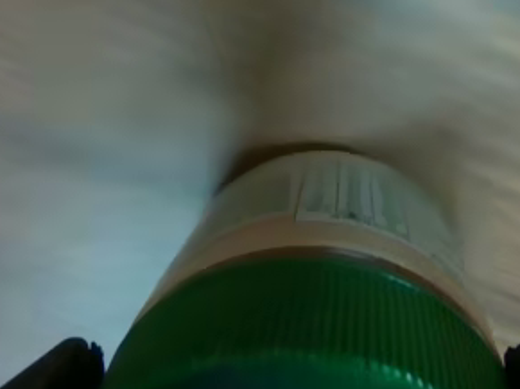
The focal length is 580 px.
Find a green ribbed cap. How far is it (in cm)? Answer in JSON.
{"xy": [303, 373], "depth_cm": 6.6}
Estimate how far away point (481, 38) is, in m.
0.138
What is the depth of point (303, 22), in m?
0.137
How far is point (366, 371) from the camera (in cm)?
6.6
